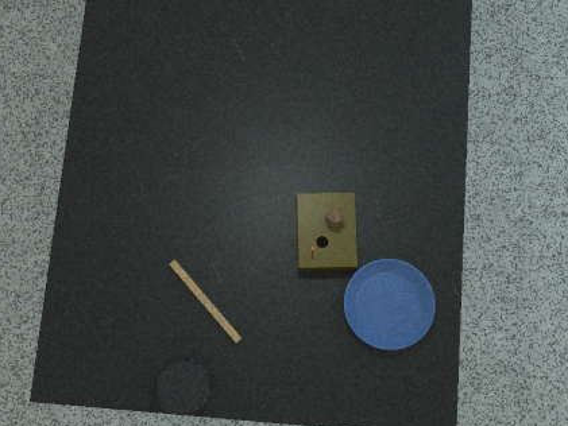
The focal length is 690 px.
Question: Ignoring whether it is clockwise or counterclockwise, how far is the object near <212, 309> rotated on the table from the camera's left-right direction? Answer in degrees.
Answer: around 49°

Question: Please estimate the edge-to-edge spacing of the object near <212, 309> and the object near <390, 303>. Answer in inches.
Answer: around 6.7in

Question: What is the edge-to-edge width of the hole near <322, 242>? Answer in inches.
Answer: around 0.8in

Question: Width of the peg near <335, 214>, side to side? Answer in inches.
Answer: around 1.0in

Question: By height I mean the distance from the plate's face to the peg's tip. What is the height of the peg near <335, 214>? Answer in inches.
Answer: around 1.2in

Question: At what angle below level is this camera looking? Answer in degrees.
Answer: around 77°

